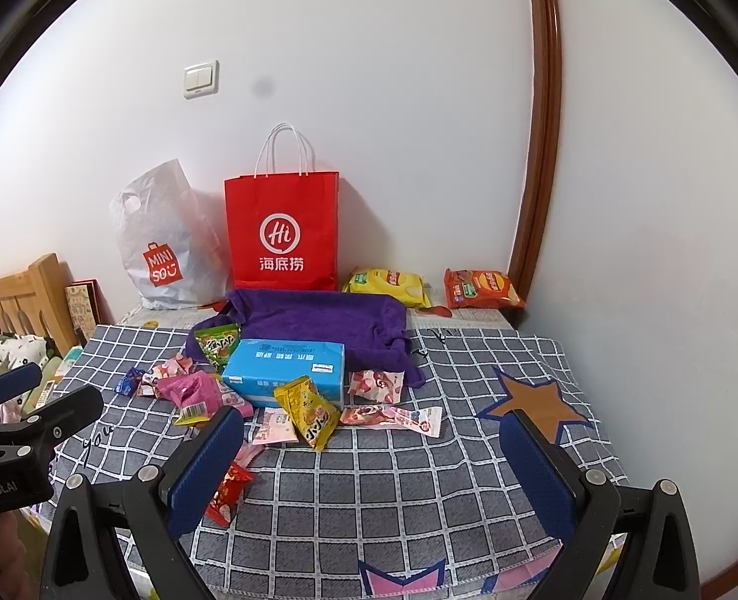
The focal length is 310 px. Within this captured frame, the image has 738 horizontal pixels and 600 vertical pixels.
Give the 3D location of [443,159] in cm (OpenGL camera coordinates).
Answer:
(16.8, 32.4, -63.4)

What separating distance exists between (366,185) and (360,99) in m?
0.20

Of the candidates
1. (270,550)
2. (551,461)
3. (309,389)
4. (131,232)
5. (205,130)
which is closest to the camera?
(551,461)

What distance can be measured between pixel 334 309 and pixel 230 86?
0.57 m

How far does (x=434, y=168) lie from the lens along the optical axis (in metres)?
0.65

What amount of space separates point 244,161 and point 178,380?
50.0 cm

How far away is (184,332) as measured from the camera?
0.50 m

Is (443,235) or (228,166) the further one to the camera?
(443,235)

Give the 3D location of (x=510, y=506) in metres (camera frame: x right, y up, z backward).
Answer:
(0.150, -0.215, -0.242)

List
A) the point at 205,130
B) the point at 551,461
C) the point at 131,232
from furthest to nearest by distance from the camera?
the point at 205,130
the point at 131,232
the point at 551,461

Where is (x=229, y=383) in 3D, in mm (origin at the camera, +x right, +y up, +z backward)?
(-179, -104, -351)

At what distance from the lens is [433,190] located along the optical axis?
66.9 centimetres

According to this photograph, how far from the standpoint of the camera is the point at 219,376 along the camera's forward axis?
35.9 centimetres

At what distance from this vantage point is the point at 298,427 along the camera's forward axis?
12.72 inches

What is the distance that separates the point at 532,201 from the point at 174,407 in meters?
0.84

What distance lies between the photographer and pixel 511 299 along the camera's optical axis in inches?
26.71

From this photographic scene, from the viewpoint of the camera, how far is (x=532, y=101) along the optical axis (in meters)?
0.56

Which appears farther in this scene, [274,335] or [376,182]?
[376,182]

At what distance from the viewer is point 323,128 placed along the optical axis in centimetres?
58.5

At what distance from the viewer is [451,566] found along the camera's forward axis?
19.3cm

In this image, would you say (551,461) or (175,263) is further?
(175,263)

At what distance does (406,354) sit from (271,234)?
1.188ft

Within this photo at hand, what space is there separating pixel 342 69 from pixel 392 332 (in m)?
0.56
